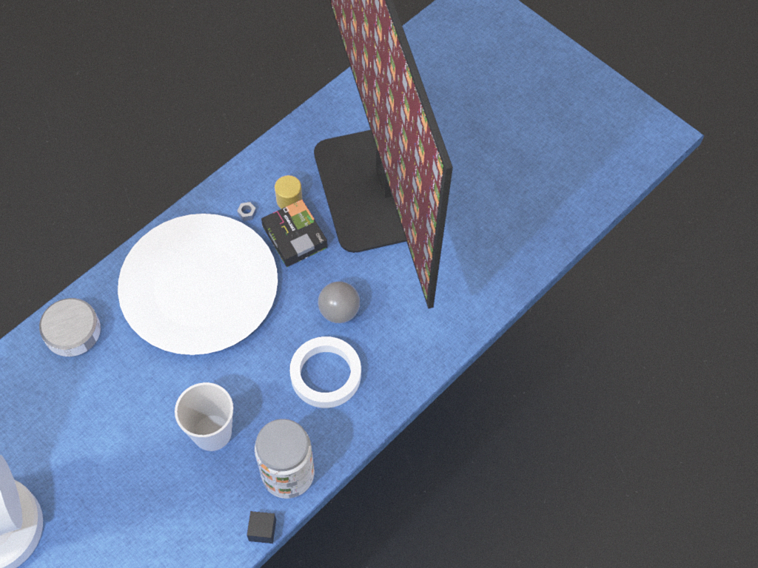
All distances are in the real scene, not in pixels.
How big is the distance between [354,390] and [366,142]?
0.45 metres

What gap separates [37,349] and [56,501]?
0.24m

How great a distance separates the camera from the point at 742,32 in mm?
2714

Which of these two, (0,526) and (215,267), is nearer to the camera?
(0,526)

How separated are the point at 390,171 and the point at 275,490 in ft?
1.59

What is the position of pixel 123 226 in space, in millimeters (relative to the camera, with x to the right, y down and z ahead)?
(-579, -130, 2425)

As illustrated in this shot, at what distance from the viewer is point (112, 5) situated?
272.3 centimetres

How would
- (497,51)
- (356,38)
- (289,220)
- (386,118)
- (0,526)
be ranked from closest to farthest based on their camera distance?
1. (0,526)
2. (386,118)
3. (356,38)
4. (289,220)
5. (497,51)

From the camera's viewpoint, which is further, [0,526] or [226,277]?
[226,277]

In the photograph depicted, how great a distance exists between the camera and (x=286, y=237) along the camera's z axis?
167.9cm

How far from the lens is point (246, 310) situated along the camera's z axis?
1.64 metres

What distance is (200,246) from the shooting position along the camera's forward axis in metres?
1.70

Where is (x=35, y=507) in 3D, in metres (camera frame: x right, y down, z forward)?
(-0.471, 0.307, 1.470)

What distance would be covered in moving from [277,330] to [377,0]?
53.1 cm

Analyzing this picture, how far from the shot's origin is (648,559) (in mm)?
2097

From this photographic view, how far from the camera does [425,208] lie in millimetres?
1367

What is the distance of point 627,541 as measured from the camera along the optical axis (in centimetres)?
211.3
